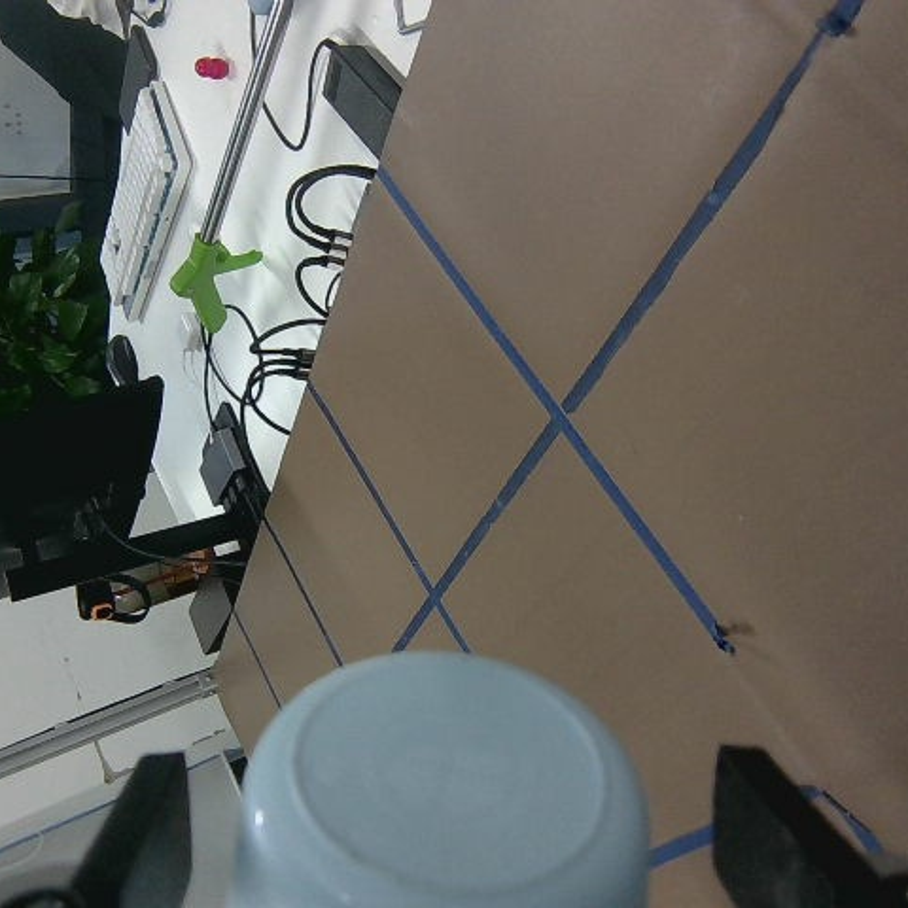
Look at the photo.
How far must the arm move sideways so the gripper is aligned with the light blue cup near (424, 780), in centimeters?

Left by 0.6 centimeters.

